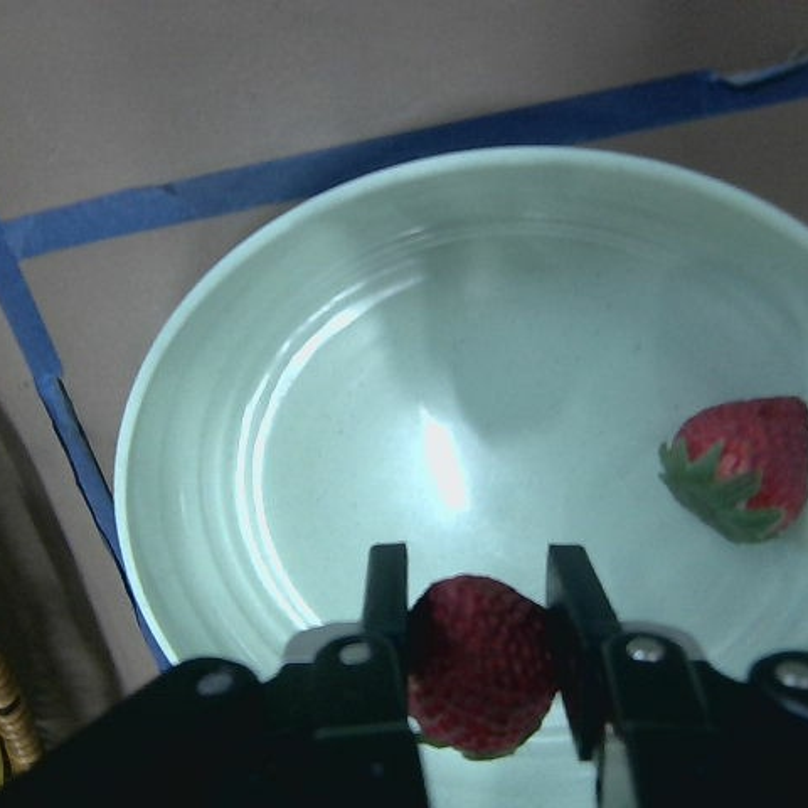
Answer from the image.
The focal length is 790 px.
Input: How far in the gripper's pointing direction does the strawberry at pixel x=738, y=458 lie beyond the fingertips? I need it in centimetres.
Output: 1.5 centimetres
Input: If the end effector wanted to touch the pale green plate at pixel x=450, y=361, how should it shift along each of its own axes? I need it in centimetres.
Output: left 0.6 centimetres, up 4.1 centimetres and forward 3.8 centimetres
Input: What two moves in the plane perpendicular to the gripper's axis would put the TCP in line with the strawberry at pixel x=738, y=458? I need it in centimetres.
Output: right 5.5 centimetres and up 2.4 centimetres
